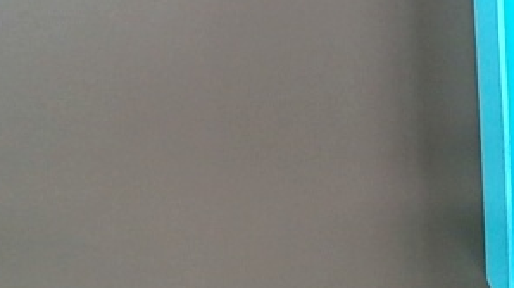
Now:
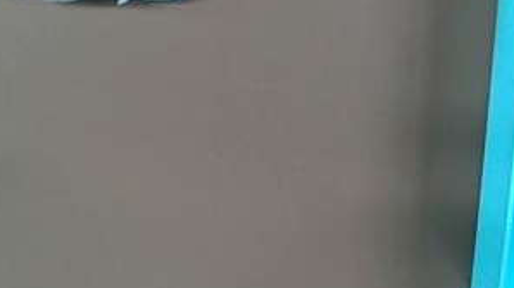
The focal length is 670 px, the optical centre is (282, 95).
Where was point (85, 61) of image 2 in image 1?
[91, 100]
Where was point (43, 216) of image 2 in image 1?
[68, 253]
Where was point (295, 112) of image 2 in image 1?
[295, 124]
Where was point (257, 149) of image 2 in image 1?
[263, 163]
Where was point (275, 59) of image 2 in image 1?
[269, 76]
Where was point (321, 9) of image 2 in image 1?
[307, 23]
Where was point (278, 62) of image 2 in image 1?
[273, 79]
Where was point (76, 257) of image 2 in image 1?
out of view
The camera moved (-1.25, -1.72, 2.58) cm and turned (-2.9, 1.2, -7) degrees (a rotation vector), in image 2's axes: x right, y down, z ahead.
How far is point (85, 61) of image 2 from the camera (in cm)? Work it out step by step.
In image 1: (91, 100)
Lens distortion: small
Without the rotation = (91, 100) rotated by (2.9, -1.2, 7) degrees = (78, 42)
Disparity in y = 42 - 61 = -19 px
Pixels from centre = 42 - 95 = -53 px
Depth = (focal length * move down - pixels from centre * move ahead) / disparity = (670 * (-1.72) - (-53) * 2.58) / (-19) = (-1152.4 - (-136.74)) / (-19) = -1015.66 / (-19) = 53.5 cm
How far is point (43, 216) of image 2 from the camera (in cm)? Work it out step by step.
In image 1: (68, 253)
Lens distortion: small
Without the rotation = (68, 253) rotated by (2.9, -1.2, 7) degrees = (39, 191)
Disparity in y = 191 - 216 = -25 px
Pixels from centre = 191 - 95 = 96 px
Depth = (focal length * move down - pixels from centre * move ahead) / disparity = (670 * (-1.72) - 96 * 2.58) / (-25) = (-1152.4 - 247.68) / (-25) = -1400.08 / (-25) = 56.0 cm
